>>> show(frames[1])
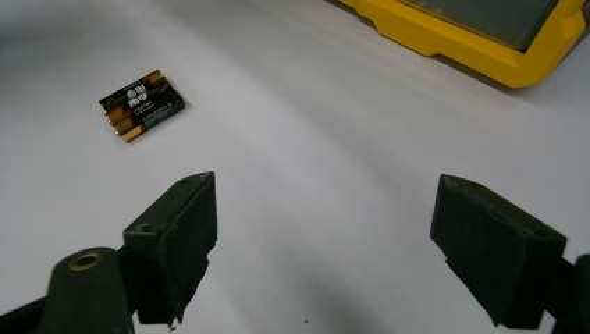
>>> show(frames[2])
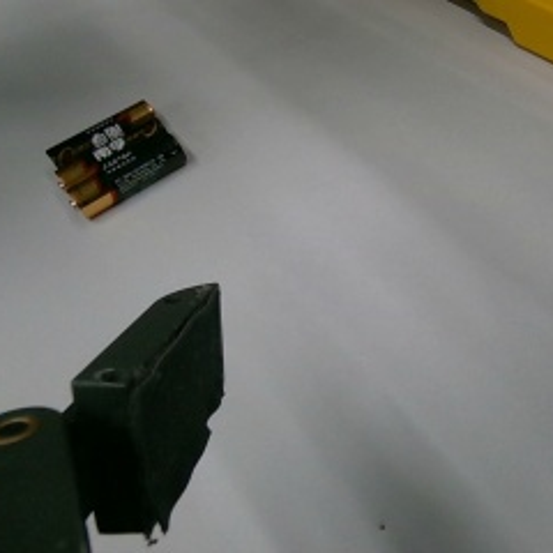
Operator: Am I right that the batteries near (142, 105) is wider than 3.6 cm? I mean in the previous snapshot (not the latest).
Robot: yes
